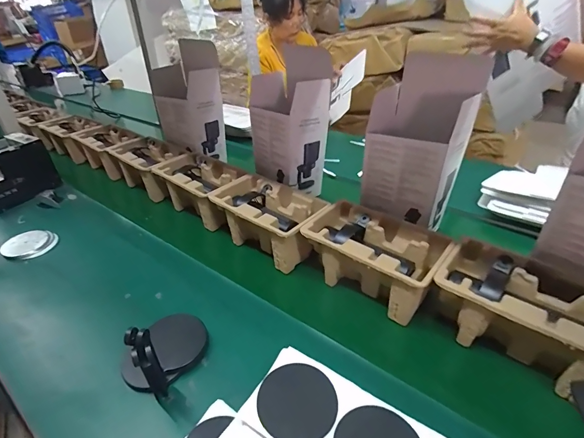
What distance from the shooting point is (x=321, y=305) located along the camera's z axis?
26.08 inches

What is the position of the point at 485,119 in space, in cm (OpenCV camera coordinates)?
(86.7, -45.0, 156.1)

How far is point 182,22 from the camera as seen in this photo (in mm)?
2377

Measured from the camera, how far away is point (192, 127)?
94.4 centimetres

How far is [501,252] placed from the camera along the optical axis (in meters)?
0.549

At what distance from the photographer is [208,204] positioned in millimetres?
716

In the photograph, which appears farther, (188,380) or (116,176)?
(116,176)

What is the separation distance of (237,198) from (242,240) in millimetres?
97

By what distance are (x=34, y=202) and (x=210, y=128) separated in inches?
20.53

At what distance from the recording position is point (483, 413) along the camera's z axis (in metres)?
0.494

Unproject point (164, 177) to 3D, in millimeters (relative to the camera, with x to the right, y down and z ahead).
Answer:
(-315, -102, 793)

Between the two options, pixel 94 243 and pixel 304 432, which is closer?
pixel 304 432

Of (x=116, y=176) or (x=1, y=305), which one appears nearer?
(x=1, y=305)

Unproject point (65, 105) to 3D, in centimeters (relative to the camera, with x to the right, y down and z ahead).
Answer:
(-150.2, -75.3, 208.6)

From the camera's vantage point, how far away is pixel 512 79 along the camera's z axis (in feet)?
3.337

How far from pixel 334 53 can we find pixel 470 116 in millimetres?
1322

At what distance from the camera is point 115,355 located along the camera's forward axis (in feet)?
1.702

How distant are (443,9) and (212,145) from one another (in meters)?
1.684

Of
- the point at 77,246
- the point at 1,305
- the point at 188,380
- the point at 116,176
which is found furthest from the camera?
the point at 116,176

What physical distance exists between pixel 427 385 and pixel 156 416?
0.412 meters

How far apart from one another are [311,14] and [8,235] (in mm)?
2149

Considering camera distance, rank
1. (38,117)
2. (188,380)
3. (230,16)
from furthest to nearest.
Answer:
(230,16), (38,117), (188,380)

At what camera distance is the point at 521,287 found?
0.506 meters
